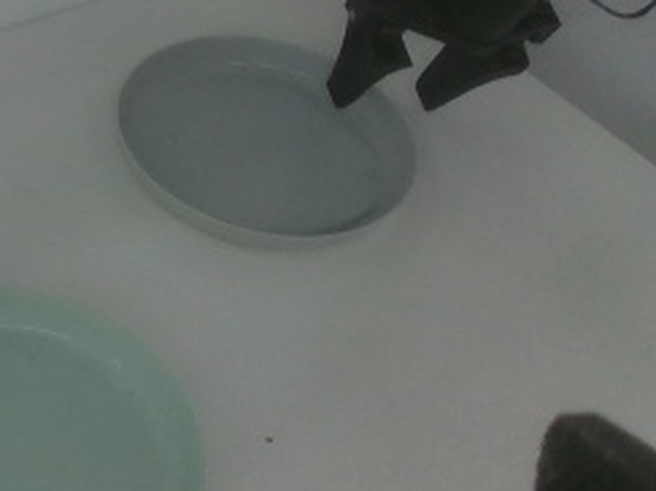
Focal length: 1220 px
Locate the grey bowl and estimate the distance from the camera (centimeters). (263, 144), 73.7 cm
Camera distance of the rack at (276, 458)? rack not found
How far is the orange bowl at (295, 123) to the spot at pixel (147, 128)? orange bowl not found
